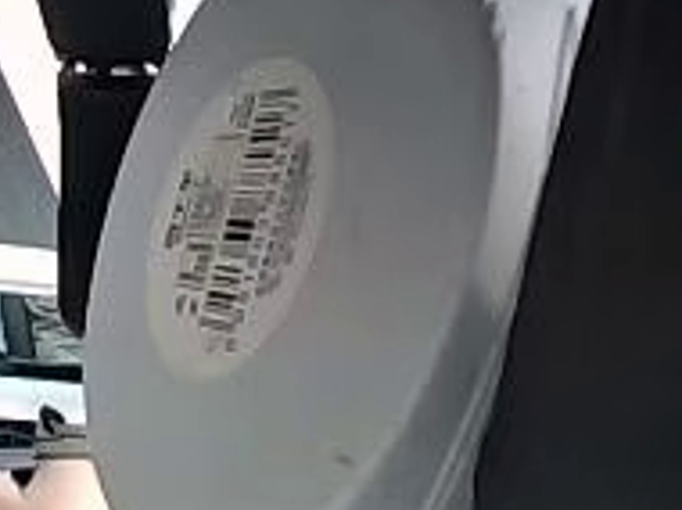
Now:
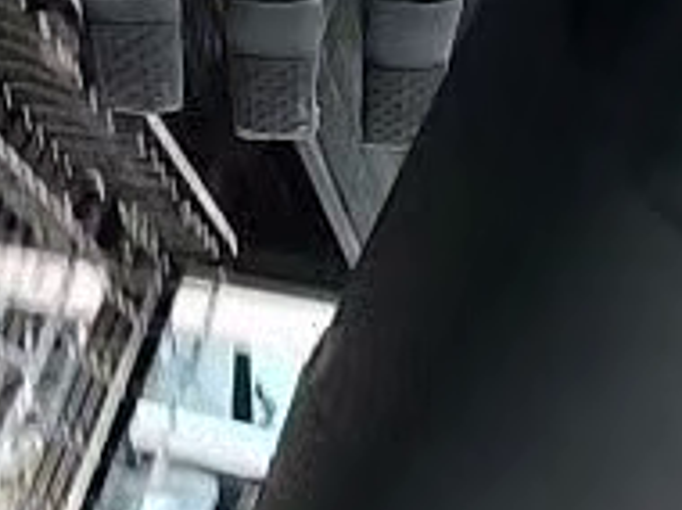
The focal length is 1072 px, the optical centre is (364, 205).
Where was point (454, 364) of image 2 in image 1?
on the gripper
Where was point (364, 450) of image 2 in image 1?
on the gripper
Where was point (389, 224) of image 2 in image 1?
on the gripper
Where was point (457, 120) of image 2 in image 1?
on the gripper
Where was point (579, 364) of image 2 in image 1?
on the gripper
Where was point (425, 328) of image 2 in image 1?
on the gripper
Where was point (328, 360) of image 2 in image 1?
on the gripper
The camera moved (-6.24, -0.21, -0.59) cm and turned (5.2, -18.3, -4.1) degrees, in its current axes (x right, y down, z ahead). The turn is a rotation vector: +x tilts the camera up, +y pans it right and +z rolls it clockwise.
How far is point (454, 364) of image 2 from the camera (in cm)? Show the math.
In image 1: it moves with the camera, so can't triangulate
Estimated depth: about 6.0 cm
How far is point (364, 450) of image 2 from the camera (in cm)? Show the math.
In image 1: it moves with the camera, so can't triangulate
Estimated depth: about 6.7 cm
